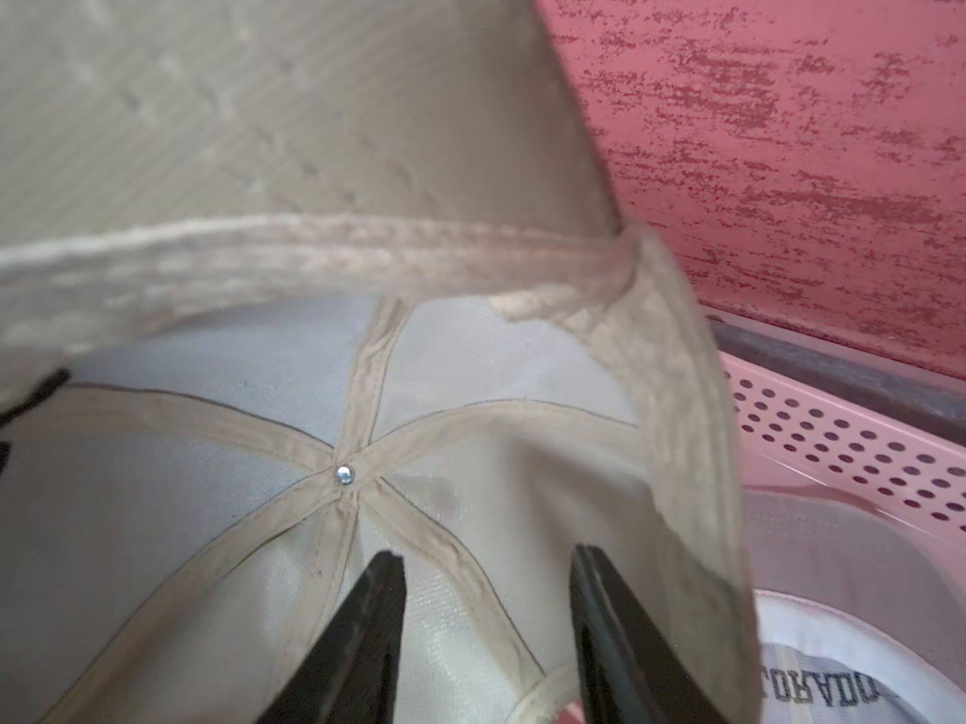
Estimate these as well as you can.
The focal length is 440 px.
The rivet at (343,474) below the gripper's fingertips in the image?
No.
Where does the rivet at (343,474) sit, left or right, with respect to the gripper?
Left.
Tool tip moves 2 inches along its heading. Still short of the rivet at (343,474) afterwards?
yes
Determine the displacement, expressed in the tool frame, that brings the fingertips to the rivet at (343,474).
Left: 2.7 inches, down: 2.7 inches and forward: 3.8 inches.
